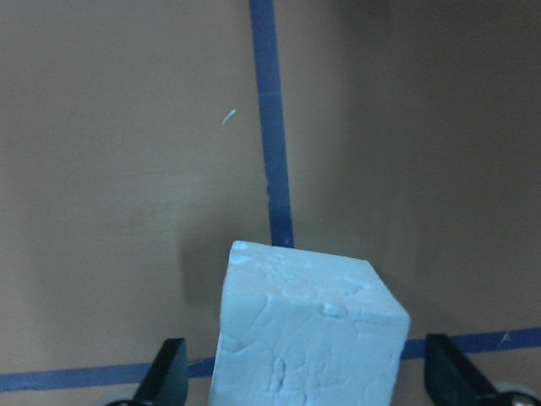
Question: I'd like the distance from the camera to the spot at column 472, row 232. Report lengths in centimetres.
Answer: Measured from the camera, the spot at column 472, row 232 is 17.7 cm away.

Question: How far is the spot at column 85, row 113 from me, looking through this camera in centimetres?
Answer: The spot at column 85, row 113 lies at roughly 16.7 cm from the camera.

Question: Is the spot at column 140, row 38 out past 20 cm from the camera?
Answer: No

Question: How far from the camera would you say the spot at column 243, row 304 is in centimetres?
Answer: The estimated depth of the spot at column 243, row 304 from the camera is 12.0 cm.

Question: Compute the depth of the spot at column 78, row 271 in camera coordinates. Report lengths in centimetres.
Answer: The spot at column 78, row 271 is at a depth of 17.9 cm.

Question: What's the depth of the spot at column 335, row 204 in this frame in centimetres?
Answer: Judging by eye, the spot at column 335, row 204 is 17.5 cm from the camera.

